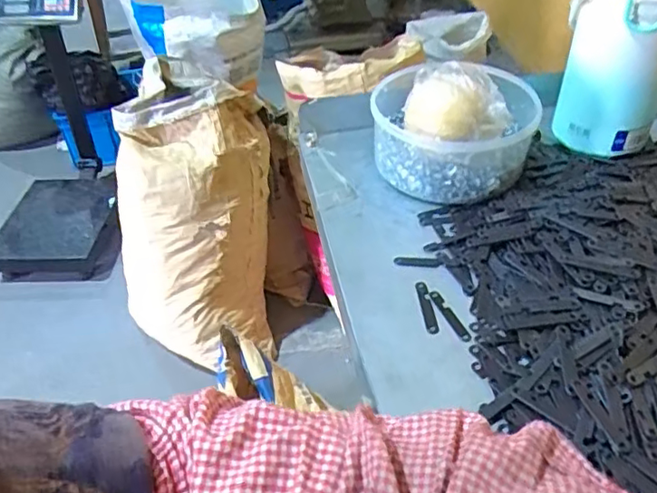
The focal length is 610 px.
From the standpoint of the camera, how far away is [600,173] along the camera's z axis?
57.3cm

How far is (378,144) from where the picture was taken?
58.3 centimetres

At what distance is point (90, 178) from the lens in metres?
1.971

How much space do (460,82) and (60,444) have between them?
1.321ft

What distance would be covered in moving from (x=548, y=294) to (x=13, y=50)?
6.675 ft

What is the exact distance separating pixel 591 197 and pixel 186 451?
403 millimetres

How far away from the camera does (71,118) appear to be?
6.345 ft

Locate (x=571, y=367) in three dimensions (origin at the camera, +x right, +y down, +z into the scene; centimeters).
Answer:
(15.4, 7.7, 39.1)

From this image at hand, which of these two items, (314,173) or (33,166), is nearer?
(314,173)

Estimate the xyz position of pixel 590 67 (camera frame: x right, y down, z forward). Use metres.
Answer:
(0.239, -0.163, 0.563)

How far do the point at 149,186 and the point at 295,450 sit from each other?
3.225 ft

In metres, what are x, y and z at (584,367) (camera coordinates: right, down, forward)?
(0.161, 0.076, 0.389)

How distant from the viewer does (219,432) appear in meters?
0.292

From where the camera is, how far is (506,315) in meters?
0.439

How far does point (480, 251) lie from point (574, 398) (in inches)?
5.91

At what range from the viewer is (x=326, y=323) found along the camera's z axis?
5.144 feet

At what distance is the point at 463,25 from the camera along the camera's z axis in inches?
87.11

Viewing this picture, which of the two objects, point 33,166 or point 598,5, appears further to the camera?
point 33,166

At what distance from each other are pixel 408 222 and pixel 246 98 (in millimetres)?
921

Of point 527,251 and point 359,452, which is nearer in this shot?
point 359,452

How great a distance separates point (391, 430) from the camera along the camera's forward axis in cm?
31.4

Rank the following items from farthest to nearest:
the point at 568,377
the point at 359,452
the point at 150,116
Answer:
1. the point at 150,116
2. the point at 568,377
3. the point at 359,452

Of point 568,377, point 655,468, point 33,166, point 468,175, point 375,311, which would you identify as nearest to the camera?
point 655,468
